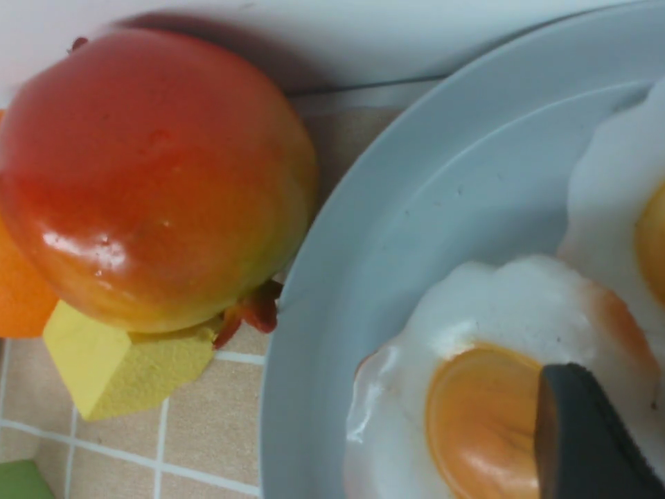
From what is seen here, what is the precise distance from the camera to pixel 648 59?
0.449ft

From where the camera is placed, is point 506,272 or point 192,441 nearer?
point 506,272

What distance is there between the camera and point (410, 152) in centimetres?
16.8

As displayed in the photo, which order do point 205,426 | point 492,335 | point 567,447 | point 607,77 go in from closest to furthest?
point 567,447, point 492,335, point 607,77, point 205,426

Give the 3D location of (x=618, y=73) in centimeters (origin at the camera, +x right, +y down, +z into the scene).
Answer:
(6.5, -4.0, 14.1)

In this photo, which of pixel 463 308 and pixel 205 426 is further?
pixel 205 426

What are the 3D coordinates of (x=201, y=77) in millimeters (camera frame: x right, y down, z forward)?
(-32, -43, 160)

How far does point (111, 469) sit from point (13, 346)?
0.08 metres

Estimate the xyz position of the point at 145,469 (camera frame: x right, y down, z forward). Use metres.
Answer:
(-0.068, 0.081, 0.235)

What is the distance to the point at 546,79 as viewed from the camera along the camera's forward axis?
15.0cm

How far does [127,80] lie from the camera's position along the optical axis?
15.7 centimetres

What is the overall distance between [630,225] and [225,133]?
9.7 cm

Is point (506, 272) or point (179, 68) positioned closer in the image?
point (506, 272)

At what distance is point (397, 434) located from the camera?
131mm

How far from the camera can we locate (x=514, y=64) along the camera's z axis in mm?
151

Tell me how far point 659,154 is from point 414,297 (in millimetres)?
72

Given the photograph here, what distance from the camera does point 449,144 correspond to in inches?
6.52

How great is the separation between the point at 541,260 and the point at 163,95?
9.7 centimetres

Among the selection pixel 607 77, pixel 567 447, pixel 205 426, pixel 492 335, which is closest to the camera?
pixel 567 447

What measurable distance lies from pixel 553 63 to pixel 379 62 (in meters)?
0.05

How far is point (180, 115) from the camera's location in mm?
155

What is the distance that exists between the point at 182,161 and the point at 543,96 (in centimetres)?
8.9

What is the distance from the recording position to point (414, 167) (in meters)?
0.17
